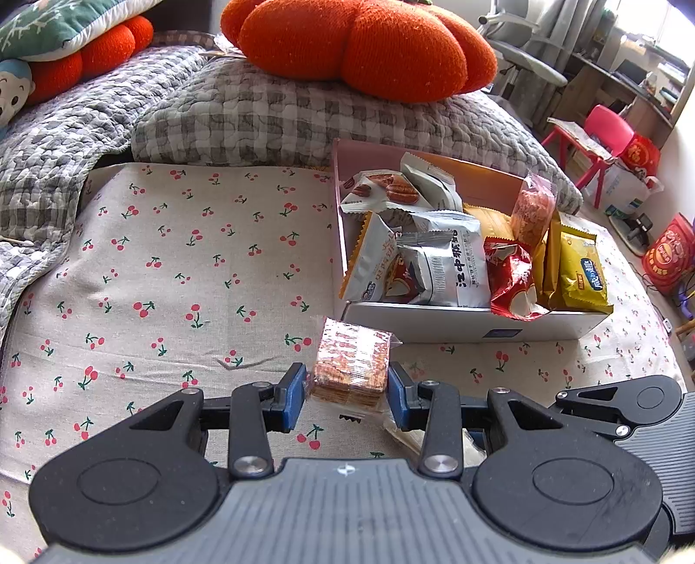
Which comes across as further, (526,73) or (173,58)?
(526,73)

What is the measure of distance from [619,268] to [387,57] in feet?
1.463

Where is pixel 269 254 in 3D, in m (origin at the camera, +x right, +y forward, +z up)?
(-0.059, 0.247, 0.033)

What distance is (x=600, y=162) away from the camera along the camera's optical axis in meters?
1.011

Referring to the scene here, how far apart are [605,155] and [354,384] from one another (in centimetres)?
166.9

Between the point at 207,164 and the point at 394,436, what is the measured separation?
0.299 metres

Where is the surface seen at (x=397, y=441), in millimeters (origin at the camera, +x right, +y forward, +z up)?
(32, 183, -90)

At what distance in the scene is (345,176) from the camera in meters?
0.314

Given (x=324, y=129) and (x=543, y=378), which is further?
(x=324, y=129)

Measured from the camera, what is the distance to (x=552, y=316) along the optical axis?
0.209 meters

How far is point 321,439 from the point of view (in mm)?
177

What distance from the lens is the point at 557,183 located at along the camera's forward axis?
38.7 centimetres

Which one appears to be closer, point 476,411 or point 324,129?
point 476,411

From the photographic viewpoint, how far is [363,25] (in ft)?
0.754

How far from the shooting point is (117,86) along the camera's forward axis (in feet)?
0.942

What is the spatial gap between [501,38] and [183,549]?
2.022 meters

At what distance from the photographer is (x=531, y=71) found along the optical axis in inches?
48.96

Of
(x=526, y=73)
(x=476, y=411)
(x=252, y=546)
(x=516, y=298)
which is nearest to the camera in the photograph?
(x=252, y=546)

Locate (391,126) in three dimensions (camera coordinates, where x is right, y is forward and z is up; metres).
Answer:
(0.050, 0.317, 0.185)

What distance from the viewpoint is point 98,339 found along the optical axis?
0.177 m

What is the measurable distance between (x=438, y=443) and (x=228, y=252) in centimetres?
22.1

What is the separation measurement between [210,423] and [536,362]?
0.248 m

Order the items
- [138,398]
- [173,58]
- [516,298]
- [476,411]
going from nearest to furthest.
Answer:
[476,411] < [138,398] < [516,298] < [173,58]
